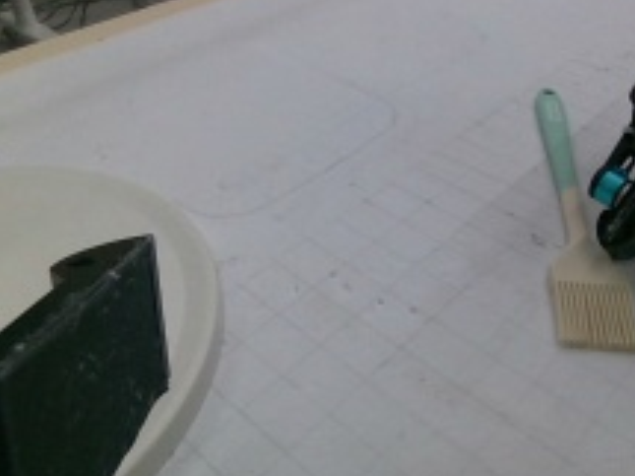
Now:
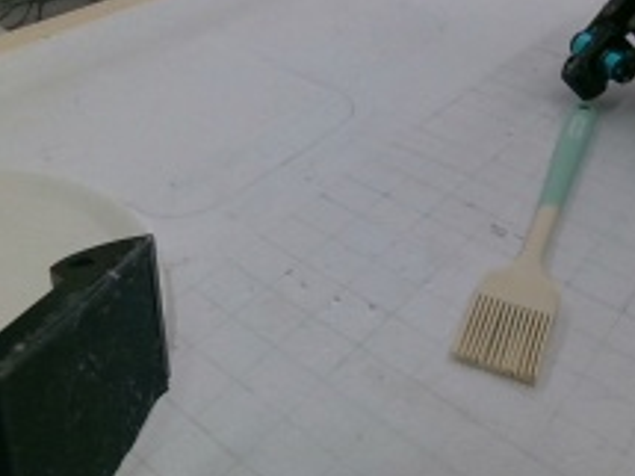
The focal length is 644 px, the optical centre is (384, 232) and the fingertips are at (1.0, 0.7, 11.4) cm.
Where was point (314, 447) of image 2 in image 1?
[357, 443]
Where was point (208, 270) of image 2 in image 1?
[255, 269]
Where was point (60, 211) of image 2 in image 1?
[116, 208]
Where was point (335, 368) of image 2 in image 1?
[378, 368]
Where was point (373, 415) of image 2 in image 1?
[415, 415]
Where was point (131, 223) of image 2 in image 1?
[182, 221]
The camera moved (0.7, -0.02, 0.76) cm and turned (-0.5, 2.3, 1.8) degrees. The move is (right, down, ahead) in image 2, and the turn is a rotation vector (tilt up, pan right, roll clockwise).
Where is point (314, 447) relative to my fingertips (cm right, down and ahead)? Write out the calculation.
In image 1: (357, 443)
Lens distortion: small
With the camera's turn undone = (357, 443) rotated by (0.5, -2.3, -1.8) degrees = (338, 438)
Disparity in x = 338 - 314 = 24 px
Pixels from centre = 338 - 384 = -46 px
Depth = (focal length * move right - pixels from centre * move ahead) / disparity = (644 * 0.7 - (-46) * 0.76) / 24 = (450.8 - (-34.96)) / 24 = 485.76 / 24 = 20.2 cm
Right of the camera = (x - centre x) * depth / focal length = (314 - 384) * 20.2 / 644 = -2.2 cm
Down from the camera = (y - centre y) * depth / focal length = (447 - 232) * 20.2 / 644 = 6.7 cm
Offset = (right, down, depth) - fingertips = (-2.2, 6.7, 20.2) - (1.0, 0.7, 11.4) = (-3.2, 6.0, 8.8) cm
Between the fingers? no
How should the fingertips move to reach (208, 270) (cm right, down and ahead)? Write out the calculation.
In image 1: (255, 269)
Lens distortion: small
With the camera's turn undone = (255, 269) rotated by (0.5, -2.3, -1.8) degrees = (229, 268)
Disparity in x = 229 - 208 = 21 px
Pixels from centre = 229 - 384 = -155 px
Depth = (focal length * move right - pixels from centre * move ahead) / disparity = (644 * 0.7 - (-155) * 0.76) / 21 = (450.8 - (-117.8)) / 21 = 568.6 / 21 = 27.1 cm
Right of the camera = (x - centre x) * depth / focal length = (208 - 384) * 27.1 / 644 = -7.4 cm
Down from the camera = (y - centre y) * depth / focal length = (270 - 232) * 27.1 / 644 = 1.6 cm
Offset = (right, down, depth) - fingertips = (-7.4, 1.6, 27.1) - (1.0, 0.7, 11.4) = (-8.4, 0.9, 15.7) cm
Between the fingers? no
